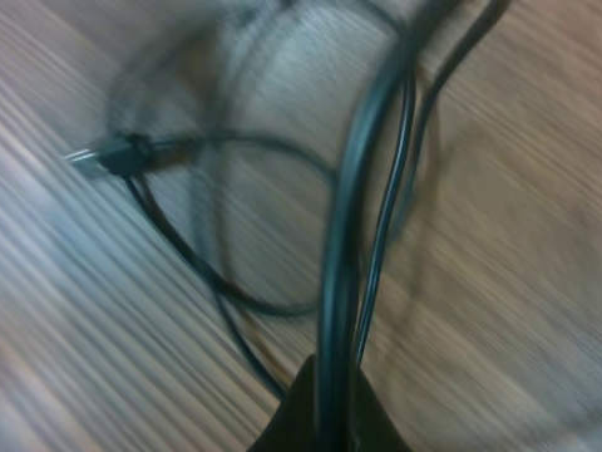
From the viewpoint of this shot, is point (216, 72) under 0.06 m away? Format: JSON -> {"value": false}
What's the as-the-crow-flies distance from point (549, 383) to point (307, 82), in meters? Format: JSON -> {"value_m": 0.122}
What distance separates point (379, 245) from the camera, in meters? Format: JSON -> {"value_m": 0.131}
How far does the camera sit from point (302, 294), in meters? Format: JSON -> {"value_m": 0.142}
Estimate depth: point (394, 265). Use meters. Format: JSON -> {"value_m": 0.131}
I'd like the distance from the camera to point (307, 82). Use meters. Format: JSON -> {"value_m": 0.135}
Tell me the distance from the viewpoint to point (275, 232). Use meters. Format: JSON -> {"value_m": 0.144}
